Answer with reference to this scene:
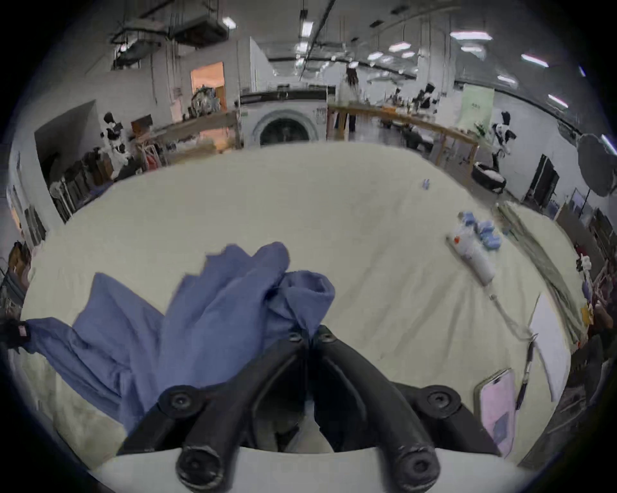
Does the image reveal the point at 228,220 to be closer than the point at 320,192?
Yes

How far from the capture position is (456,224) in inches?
13.11

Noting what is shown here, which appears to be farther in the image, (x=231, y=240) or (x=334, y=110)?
(x=334, y=110)

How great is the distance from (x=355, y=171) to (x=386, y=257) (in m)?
0.32

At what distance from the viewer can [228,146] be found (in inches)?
51.01

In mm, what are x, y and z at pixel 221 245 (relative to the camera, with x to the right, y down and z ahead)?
(-148, -3, 289)

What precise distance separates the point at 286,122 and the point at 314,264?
1208 mm

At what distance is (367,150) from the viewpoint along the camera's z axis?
2.179 feet

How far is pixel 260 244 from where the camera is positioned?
28.8 cm

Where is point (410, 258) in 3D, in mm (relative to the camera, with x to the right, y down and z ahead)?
(164, 19, 265)

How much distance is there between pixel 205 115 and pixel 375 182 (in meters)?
1.43

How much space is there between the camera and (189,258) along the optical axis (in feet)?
0.88

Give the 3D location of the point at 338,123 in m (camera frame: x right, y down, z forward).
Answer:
(0.216, -0.894, 1.121)

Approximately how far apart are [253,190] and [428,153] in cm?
421.8

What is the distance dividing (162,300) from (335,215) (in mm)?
332

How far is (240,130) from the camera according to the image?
1.06 m

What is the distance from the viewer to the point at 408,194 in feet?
1.33

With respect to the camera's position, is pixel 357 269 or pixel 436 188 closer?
pixel 357 269

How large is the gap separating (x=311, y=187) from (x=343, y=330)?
32.4 cm

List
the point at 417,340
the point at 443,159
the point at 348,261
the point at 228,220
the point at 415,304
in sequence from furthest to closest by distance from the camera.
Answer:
the point at 443,159 → the point at 228,220 → the point at 348,261 → the point at 415,304 → the point at 417,340

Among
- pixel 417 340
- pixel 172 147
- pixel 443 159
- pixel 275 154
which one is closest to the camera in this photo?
pixel 417 340

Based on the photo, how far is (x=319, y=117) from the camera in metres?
1.03

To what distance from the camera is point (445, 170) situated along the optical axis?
2466mm
